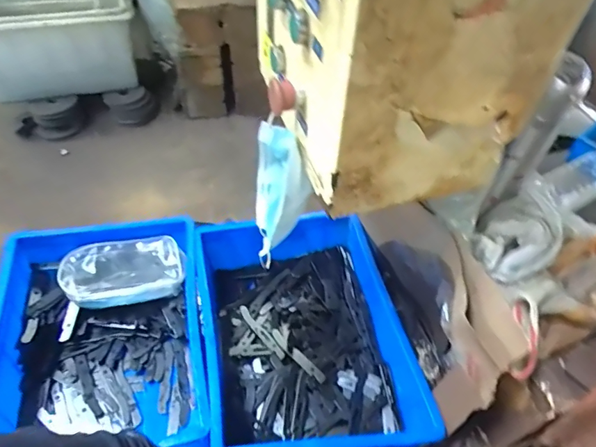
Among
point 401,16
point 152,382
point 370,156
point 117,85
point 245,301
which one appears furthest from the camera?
point 117,85

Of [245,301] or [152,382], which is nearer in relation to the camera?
[152,382]

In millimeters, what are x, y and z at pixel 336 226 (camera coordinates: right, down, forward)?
(73, 7, 836)

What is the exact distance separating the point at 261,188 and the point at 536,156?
0.35m

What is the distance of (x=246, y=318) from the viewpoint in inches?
29.97

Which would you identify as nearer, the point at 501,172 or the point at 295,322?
the point at 501,172

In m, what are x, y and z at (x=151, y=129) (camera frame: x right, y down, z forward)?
(-0.655, -0.419, 1.987)

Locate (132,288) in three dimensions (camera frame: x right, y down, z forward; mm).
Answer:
(-276, 109, 738)

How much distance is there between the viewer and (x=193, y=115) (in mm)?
2221

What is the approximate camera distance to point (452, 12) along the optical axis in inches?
12.23

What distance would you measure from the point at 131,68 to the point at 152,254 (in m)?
1.52

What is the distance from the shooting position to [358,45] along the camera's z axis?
0.31 m

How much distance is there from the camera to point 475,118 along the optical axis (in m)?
0.40

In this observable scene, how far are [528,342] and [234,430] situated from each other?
44.9 centimetres

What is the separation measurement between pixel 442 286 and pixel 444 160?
22.7 centimetres

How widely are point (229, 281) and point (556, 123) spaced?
59.2 centimetres

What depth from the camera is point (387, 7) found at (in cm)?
29.1

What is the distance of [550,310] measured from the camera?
492 millimetres

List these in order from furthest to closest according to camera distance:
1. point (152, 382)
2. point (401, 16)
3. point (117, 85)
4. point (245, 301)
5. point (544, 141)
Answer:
point (117, 85)
point (245, 301)
point (152, 382)
point (544, 141)
point (401, 16)

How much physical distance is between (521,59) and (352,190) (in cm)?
18.0

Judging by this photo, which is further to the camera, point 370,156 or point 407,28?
point 370,156

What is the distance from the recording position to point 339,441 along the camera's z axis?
0.55 metres

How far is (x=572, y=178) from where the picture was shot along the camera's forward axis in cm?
69.1
